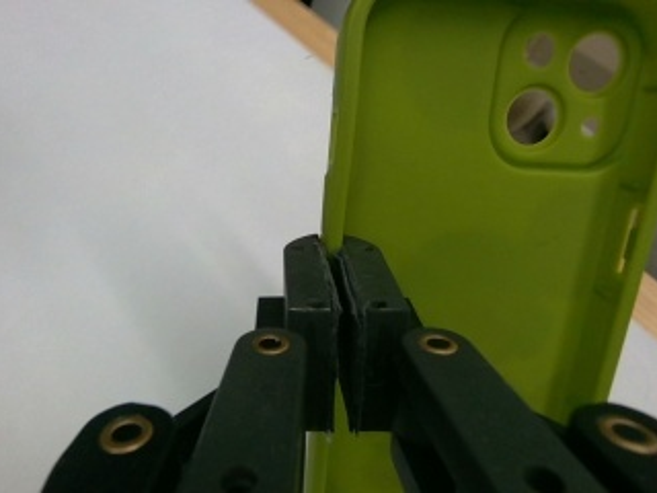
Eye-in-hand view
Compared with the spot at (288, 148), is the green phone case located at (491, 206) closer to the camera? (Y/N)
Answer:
Y
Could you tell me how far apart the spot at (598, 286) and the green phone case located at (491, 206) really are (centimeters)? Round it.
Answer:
4 cm
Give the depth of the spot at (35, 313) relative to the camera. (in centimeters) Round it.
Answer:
17 cm
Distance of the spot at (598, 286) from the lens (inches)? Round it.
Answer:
5 in
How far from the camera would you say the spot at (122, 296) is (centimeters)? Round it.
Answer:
19 cm
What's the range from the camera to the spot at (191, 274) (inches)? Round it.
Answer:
8 in
